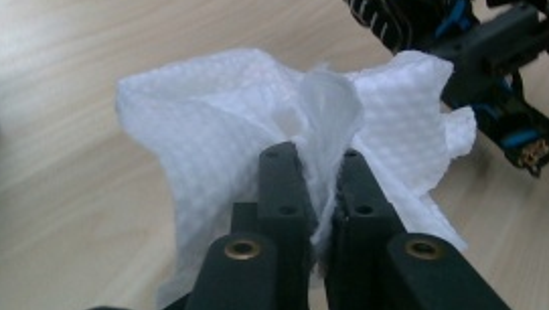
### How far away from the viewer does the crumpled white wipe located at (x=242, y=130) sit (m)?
0.099 metres

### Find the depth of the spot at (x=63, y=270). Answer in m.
0.173 metres

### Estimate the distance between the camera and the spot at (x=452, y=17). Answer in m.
0.171 metres

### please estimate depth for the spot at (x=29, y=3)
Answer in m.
0.276 metres

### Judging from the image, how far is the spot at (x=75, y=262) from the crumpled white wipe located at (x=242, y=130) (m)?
0.117 metres

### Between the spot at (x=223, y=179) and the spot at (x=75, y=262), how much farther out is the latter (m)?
0.081 metres

